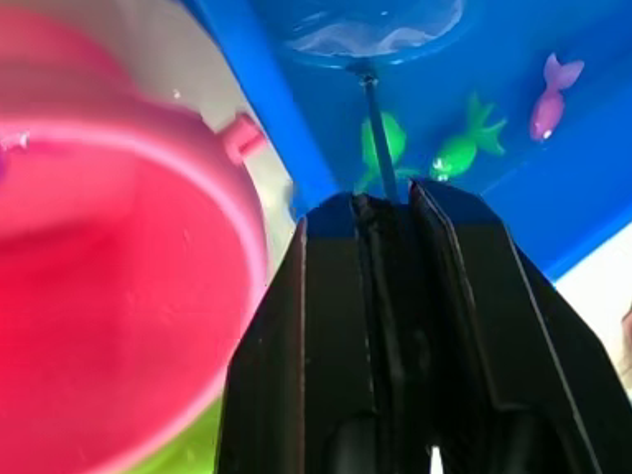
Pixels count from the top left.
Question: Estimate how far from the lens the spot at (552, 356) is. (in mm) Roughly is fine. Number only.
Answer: 62

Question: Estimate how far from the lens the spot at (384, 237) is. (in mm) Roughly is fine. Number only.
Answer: 80

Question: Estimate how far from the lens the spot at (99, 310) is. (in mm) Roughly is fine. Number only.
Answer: 188

